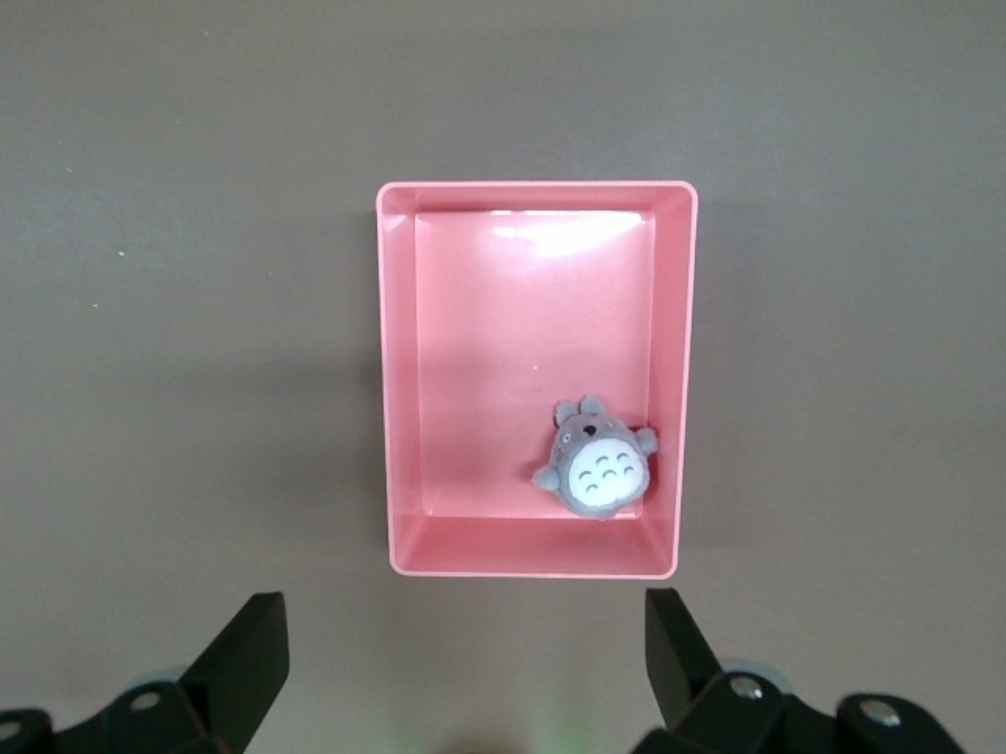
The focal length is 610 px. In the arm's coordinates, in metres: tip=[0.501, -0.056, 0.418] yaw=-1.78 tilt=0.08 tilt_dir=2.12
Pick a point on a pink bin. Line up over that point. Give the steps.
Pink bin: pixel (403, 393)
Where the gripper would land: (517, 366)
Offset right in the image ~ -0.099 m
Offset up in the image ~ -0.017 m
Image right, in the arm's axes = (cos(yaw), sin(yaw)) = (cos(-1.78), sin(-1.78)) = (-0.208, -0.978)
Image up, in the arm's axes = (-sin(yaw), cos(yaw)) = (0.978, -0.208)
Move = offset right * image right + offset up * image up = -0.099 * (-0.208, -0.978) + (-0.017) * (0.978, -0.208) = (0.004, 0.100) m
New position = tip + move = (0.501, -0.056) + (0.004, 0.100) = (0.505, 0.044) m
Length of the move = sqrt(0.004**2 + 0.100**2) = 0.100 m
Lined up before moving (within 0.02 m)? 0.100 >= 0.02, so no
